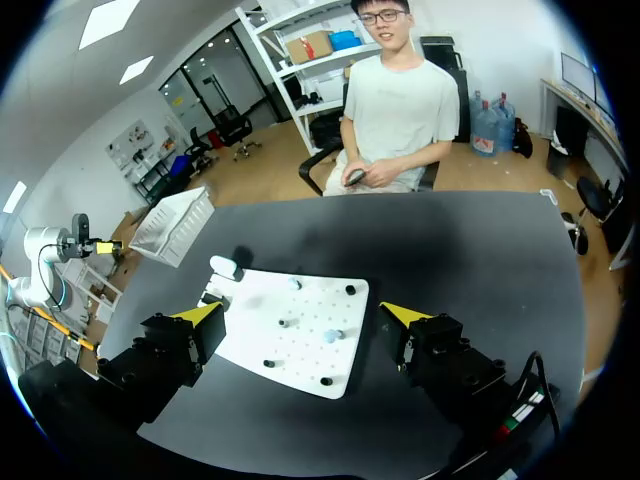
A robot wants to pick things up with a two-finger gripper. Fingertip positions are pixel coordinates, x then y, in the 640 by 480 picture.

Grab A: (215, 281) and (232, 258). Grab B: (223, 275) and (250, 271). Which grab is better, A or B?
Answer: A

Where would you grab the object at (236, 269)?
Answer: [[225, 289], [231, 255]]

